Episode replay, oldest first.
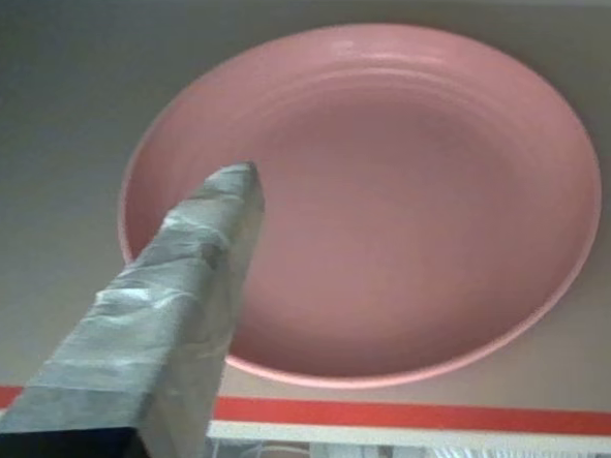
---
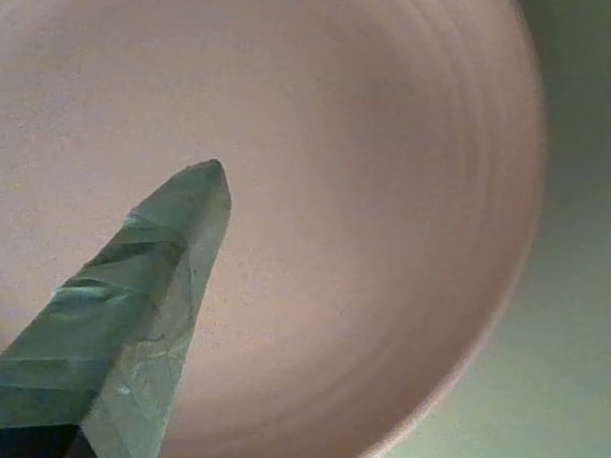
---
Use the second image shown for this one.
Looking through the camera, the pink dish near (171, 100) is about 21.7 cm away.
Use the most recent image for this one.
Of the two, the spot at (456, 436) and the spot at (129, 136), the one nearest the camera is the spot at (456, 436).
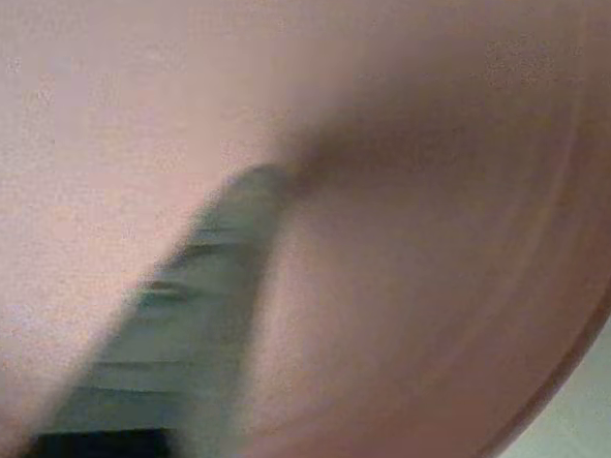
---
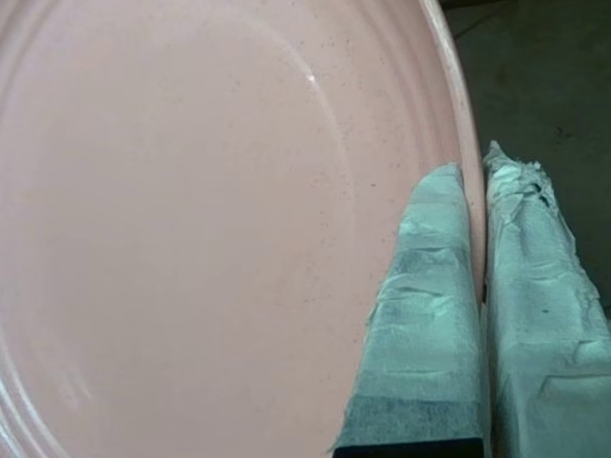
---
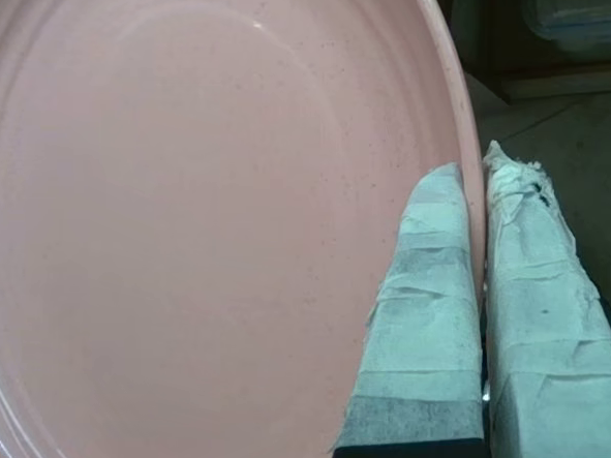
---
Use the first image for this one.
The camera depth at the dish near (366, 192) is 31.6 cm.
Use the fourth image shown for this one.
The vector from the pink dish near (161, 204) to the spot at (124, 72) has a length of 3.9 cm.
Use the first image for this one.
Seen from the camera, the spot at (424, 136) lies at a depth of 33.0 cm.
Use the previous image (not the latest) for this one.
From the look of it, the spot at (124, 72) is 20.2 cm from the camera.
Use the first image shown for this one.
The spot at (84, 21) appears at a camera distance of 42.8 cm.
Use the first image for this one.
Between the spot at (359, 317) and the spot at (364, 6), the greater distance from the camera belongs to the spot at (364, 6).
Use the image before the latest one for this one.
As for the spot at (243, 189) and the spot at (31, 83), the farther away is the spot at (31, 83).
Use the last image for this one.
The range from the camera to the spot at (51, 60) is 21.1 cm.
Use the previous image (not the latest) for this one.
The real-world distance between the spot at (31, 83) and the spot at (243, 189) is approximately 7.9 cm.
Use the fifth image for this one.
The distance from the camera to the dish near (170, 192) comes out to 19.8 cm.
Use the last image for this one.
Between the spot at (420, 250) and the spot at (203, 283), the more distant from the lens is the spot at (203, 283).
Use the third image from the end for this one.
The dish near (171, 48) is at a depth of 13.5 cm.
